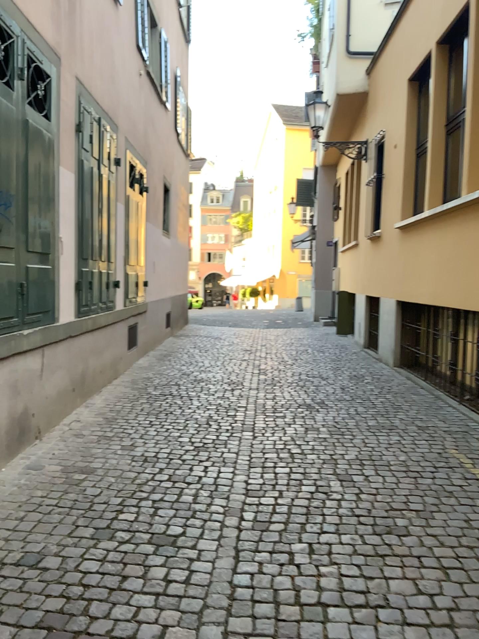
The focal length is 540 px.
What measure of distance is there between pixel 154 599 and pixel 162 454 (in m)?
1.74

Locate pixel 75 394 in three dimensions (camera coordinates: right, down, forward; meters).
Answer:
(-1.50, 0.75, 4.89)

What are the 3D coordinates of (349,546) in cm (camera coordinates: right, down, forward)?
(54, 115, 262)

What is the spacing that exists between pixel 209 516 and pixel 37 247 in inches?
93.0

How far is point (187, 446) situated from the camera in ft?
13.4

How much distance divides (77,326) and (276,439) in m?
2.11

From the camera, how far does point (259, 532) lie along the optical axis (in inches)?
110

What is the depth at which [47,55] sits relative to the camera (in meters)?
4.22

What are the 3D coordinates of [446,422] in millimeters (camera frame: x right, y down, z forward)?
(1825, 959, 4695)

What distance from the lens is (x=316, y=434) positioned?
4395 millimetres

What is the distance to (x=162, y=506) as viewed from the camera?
307cm

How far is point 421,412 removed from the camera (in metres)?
4.96

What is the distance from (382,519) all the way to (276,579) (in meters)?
0.84

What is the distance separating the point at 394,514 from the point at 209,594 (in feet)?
4.03

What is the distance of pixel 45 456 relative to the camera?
3.78m

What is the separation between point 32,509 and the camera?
298 centimetres

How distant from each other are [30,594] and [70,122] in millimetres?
3914

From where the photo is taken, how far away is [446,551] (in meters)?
2.57
